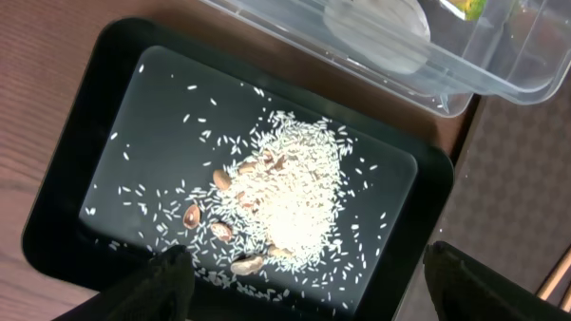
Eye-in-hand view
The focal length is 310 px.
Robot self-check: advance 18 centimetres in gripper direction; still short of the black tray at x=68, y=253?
no

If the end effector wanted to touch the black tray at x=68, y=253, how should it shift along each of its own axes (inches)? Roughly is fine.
7 inches to the left; 4 inches down; 4 inches forward

